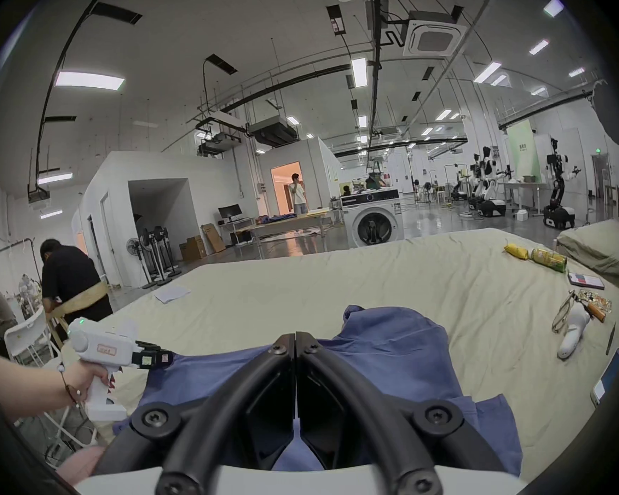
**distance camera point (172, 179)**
Looking through the camera, point (172, 179) is about 169.3 inches away.

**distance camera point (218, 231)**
Looking through the camera, point (218, 231) is about 224.4 inches away.

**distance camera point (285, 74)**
Looking through the camera, point (285, 74) is about 189.7 inches away.

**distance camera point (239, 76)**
Looking through the camera, point (239, 76) is about 174.2 inches away.

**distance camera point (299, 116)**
Looking through the camera, point (299, 116) is about 308.3 inches away.

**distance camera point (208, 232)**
Looking through the camera, point (208, 232) is about 204.5 inches away.

